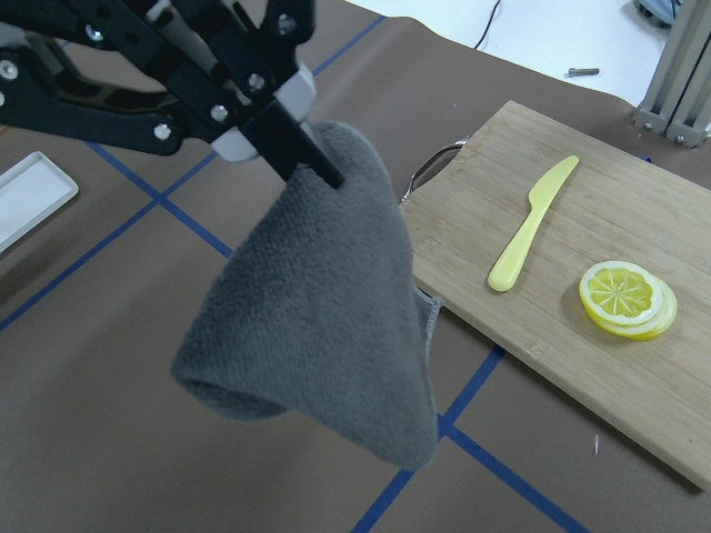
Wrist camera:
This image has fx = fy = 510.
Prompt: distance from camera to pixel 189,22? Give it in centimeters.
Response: 15.2 centimetres

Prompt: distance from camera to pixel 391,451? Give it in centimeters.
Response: 21.9 centimetres

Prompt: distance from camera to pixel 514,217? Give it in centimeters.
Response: 48.4 centimetres

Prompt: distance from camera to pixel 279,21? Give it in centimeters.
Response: 15.7 centimetres

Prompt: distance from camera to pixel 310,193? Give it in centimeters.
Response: 19.7 centimetres

